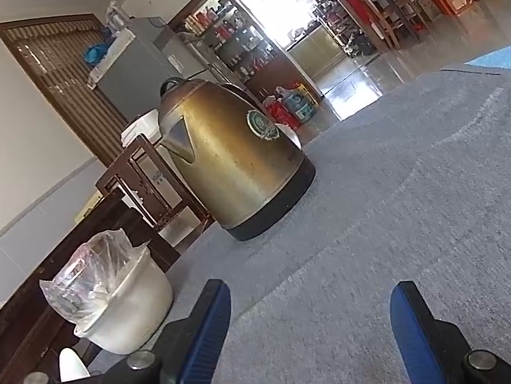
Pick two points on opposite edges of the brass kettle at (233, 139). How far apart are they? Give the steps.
True size ≈ 13.7 cm
Opposite edges: (186, 183), (263, 112)
Size in pixels = √((263 - 186)² + (183 - 112)²) = 105 px
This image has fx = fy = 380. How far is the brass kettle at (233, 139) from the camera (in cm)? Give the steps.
Depth = focal length · true size / size in pixels = 380 · 13.7 / 105 = 49.6 cm
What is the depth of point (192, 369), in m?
0.078
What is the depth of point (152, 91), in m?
2.727
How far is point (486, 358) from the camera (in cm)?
7.4
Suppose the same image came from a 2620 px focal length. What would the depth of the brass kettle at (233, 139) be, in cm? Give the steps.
Depth = focal length · true size / size in pixels = 2620 · 13.7 / 105 = 341.8 cm
